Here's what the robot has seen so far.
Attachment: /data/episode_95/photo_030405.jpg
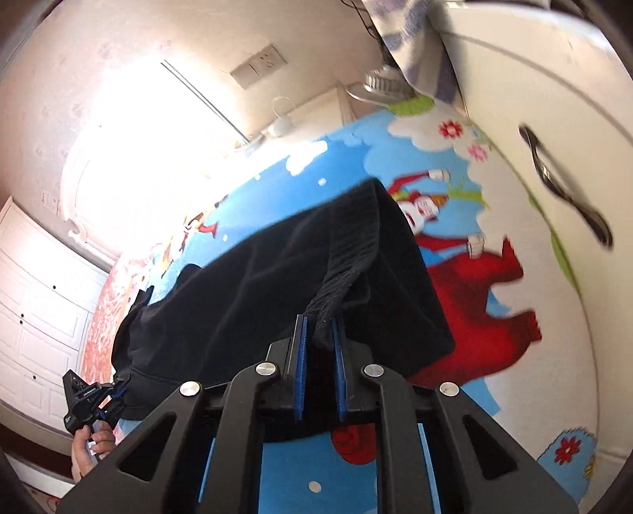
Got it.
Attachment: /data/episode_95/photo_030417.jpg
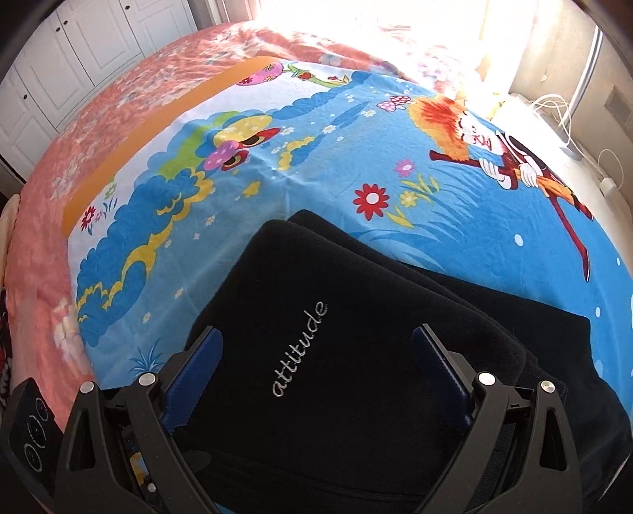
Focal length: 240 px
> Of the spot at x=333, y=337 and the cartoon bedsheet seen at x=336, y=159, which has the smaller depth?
spot at x=333, y=337
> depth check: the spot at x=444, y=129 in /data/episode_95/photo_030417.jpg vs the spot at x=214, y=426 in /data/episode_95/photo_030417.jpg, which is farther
spot at x=444, y=129 in /data/episode_95/photo_030417.jpg
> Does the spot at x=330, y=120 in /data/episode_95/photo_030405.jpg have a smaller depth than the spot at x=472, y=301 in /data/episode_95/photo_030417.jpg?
no
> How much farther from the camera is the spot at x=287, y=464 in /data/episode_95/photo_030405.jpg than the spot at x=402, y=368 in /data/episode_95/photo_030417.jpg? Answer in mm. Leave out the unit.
49
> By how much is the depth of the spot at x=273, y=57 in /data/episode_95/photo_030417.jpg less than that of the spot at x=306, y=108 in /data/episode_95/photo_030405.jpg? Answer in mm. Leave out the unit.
251
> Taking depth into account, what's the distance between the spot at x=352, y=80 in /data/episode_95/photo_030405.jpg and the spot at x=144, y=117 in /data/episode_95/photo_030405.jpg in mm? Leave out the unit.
756
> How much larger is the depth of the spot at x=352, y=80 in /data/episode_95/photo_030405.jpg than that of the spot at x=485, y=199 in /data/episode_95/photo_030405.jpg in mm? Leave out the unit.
420
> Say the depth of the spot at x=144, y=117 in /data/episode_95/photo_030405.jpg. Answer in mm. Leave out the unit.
611
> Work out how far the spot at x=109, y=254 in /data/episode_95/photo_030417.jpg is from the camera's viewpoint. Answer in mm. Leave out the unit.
233
